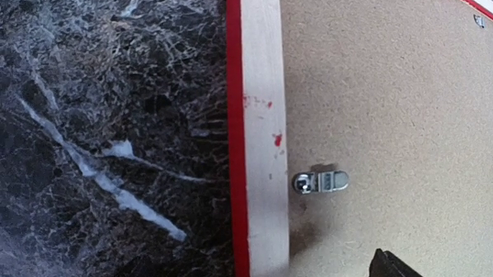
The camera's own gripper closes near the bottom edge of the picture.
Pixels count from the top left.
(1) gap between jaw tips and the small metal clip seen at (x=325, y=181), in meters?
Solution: approximately 0.045 m
